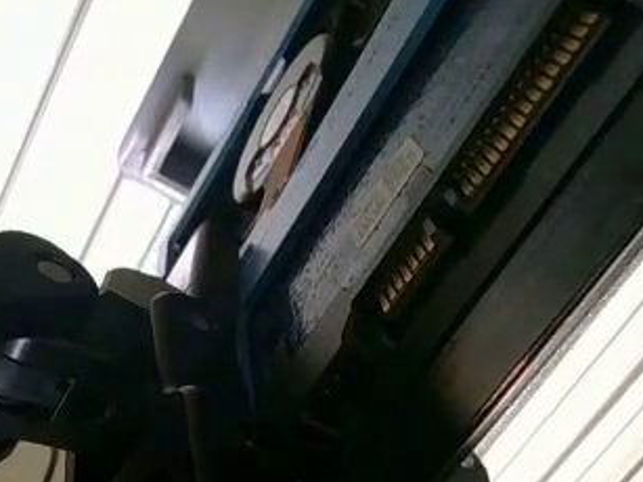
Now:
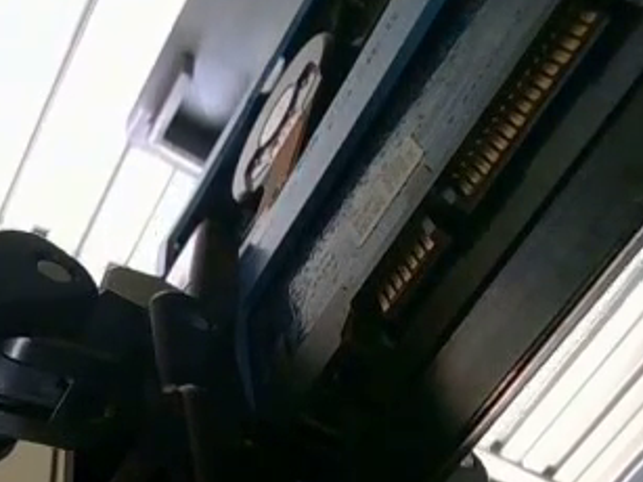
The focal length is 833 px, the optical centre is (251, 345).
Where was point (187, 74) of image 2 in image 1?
[186, 99]
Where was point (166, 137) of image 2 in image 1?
[162, 171]
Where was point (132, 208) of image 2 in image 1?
[125, 245]
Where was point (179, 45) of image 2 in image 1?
[178, 64]
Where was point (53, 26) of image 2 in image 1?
[35, 44]
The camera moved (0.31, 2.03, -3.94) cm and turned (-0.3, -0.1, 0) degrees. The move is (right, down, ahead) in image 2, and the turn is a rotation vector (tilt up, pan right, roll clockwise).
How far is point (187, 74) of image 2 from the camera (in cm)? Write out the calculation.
Same point in image 1: (186, 99)
Lens distortion: small
Without the rotation = (186, 99) rotated by (0.3, 0.1, 0) degrees = (187, 94)
Shift in y = 94 − 74 = 20 px
Pixels from centre = 94 − 345 = -251 px
Depth = (focal length × move down − pixels from centre × move ahead) / shift = (833 × 2.03 − (-251) × (-3.94)) / 20 = (1690.99 − 988.94) / 20 = 702.05 / 20 = 35.1 cm
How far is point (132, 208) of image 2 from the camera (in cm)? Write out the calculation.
Same point in image 1: (125, 245)
Lens distortion: small
Without the rotation = (125, 245) rotated by (0.3, 0.1, 0) degrees = (126, 241)
Shift in y = 241 − 208 = 33 px
Pixels from centre = 241 − 345 = -104 px
Depth = (focal length × move down − pixels from centre × move ahead) / shift = (833 × 2.03 − (-104) × (-3.94)) / 33 = (1690.99 − 409.76) / 33 = 1281.23 / 33 = 38.8 cm
